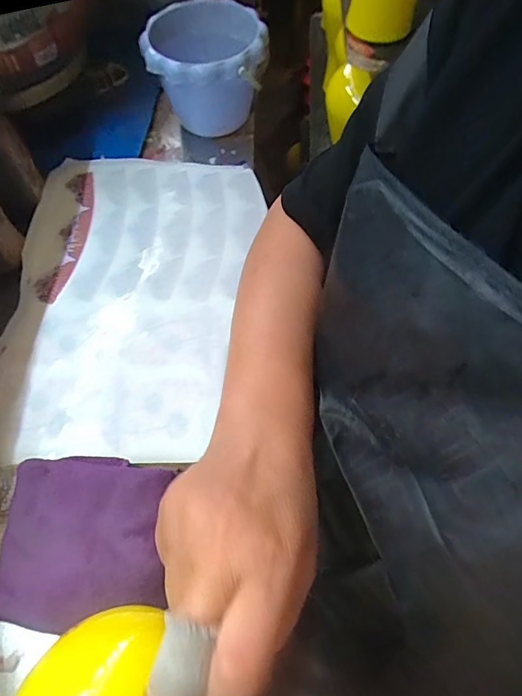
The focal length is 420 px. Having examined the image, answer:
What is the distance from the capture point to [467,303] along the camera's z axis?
0.624 feet

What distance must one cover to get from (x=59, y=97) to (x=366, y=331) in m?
0.624

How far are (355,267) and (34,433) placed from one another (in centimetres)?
34.3

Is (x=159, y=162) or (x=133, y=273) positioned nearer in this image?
(x=133, y=273)

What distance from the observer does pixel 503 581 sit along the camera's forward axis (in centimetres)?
20.3

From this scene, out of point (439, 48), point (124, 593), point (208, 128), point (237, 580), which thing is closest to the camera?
point (237, 580)

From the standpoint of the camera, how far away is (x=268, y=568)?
178mm

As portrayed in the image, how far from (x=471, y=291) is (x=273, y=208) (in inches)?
8.65

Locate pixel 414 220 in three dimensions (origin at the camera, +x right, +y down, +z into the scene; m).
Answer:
(0.075, -0.062, 0.205)

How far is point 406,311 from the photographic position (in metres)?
0.218

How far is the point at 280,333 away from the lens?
28.9cm

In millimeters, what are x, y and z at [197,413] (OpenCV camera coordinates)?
(-62, 65, 412)

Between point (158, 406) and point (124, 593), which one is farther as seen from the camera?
point (158, 406)

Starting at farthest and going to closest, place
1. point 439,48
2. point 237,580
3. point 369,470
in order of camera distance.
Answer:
point 369,470 > point 439,48 > point 237,580

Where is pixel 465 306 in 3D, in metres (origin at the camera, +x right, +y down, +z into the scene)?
(0.093, -0.019, 0.191)

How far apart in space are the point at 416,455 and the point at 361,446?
42 millimetres

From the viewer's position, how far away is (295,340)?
0.285m

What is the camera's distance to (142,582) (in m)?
0.304

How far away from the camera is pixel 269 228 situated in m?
0.360

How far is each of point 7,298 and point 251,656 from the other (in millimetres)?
490

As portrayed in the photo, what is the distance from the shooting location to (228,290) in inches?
19.10

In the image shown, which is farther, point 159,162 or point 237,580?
point 159,162

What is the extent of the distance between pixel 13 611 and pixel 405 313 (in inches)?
13.30
